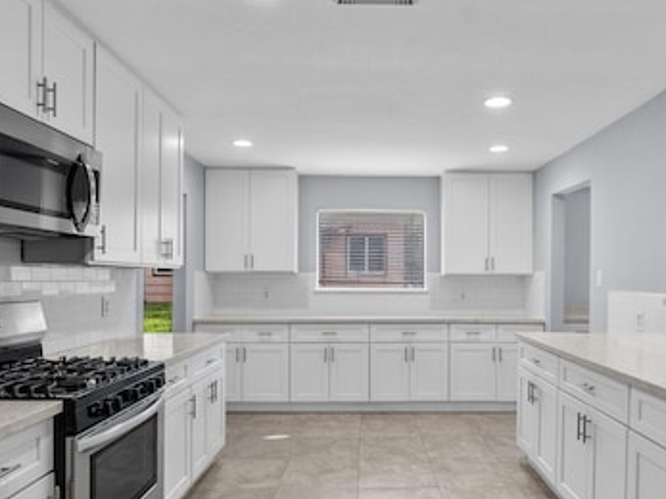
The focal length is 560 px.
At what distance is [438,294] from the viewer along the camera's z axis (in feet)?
19.4

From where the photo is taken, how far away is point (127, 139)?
301cm

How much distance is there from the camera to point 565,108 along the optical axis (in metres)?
3.48

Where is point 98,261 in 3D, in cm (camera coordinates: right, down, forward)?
(-108, 6, 271)

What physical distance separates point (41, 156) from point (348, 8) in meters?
1.30

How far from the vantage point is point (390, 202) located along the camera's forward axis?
6.03m

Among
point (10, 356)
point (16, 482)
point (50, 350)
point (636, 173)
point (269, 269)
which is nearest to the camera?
point (16, 482)

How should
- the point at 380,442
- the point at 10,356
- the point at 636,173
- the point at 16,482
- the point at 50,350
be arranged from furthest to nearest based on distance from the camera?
the point at 380,442 → the point at 636,173 → the point at 50,350 → the point at 10,356 → the point at 16,482

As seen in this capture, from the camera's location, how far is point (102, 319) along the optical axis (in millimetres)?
3401

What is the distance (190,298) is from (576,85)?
12.2 feet

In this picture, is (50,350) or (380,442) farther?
(380,442)

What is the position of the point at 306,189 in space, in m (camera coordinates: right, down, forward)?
(-0.27, -0.64, 6.06)

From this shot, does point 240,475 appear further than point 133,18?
Yes

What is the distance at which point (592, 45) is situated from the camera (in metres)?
2.53

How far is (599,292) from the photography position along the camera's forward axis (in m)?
3.93

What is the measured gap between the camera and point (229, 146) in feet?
15.8

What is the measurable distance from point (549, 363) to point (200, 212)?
3712mm

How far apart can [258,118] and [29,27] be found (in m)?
1.85

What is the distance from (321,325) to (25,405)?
3.58m

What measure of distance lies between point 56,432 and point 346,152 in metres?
3.56

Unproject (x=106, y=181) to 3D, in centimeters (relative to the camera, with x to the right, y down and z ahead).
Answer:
(-107, -32, 279)

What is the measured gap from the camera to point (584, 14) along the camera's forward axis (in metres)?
2.25

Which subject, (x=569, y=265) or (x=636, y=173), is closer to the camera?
(x=636, y=173)
